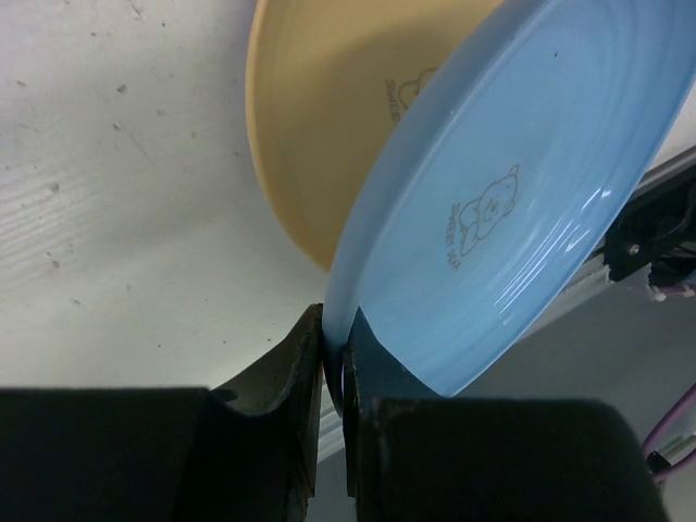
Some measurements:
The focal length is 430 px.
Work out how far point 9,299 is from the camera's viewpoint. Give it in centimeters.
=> Relative to the camera, point 9,299 sits at a depth of 18.9 cm.
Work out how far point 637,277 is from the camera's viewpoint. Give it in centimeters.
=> Relative to the camera, point 637,277 sits at a depth of 39.0 cm.
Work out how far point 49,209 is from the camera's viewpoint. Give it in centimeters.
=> Relative to the camera, point 49,209 sits at a depth of 17.8 cm.
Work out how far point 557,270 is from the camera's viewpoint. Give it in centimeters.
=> Relative to the camera, point 557,270 sits at a depth of 22.7 cm.
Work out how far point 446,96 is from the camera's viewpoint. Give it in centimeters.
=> Relative to the camera, point 446,96 sits at a depth of 9.2 cm.
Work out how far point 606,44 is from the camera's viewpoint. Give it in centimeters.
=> Relative to the camera, point 606,44 sits at a depth of 14.3 cm.
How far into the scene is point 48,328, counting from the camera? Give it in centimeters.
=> Seen from the camera, point 48,328 lies at a depth of 20.2 cm.
